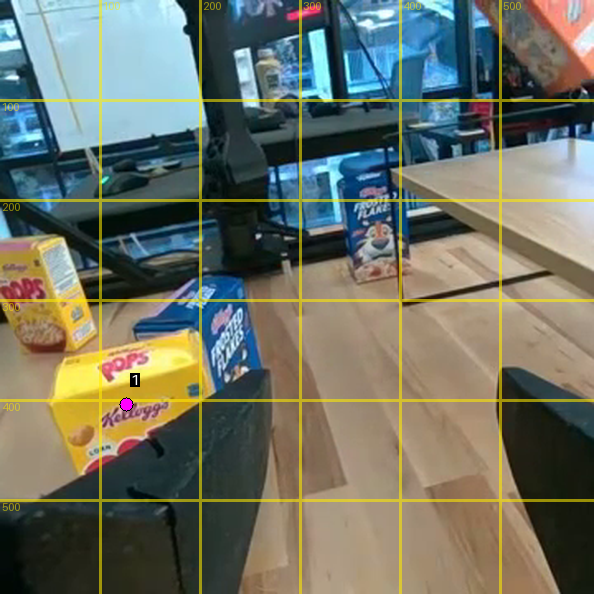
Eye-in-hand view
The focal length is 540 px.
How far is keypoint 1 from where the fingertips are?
It's 190 mm.
